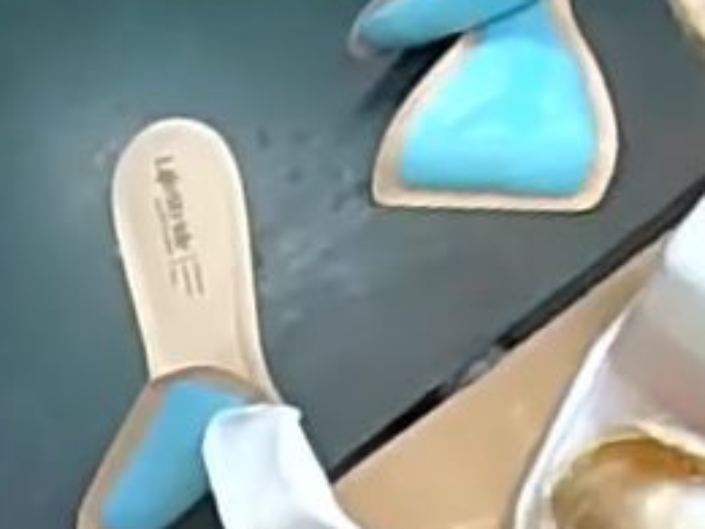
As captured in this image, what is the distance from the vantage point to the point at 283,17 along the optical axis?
29.04 inches

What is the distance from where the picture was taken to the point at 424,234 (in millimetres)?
691

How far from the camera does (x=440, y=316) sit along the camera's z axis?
0.68 m

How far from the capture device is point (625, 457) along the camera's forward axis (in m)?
0.59

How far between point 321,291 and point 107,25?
15.3 centimetres

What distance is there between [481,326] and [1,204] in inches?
7.62

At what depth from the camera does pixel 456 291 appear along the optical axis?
26.77 inches

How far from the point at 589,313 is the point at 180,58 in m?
0.21

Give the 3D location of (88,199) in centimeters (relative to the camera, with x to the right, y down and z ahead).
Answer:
(-10.4, -2.6, 69.3)

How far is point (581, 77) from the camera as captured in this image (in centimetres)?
70.2

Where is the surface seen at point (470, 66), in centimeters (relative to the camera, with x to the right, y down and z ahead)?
(4.6, -7.7, 68.4)

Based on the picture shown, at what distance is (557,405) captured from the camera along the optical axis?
62.1 cm

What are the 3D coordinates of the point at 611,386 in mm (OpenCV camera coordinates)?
(87, 41, 599)

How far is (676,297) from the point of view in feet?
1.79

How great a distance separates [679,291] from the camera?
546mm
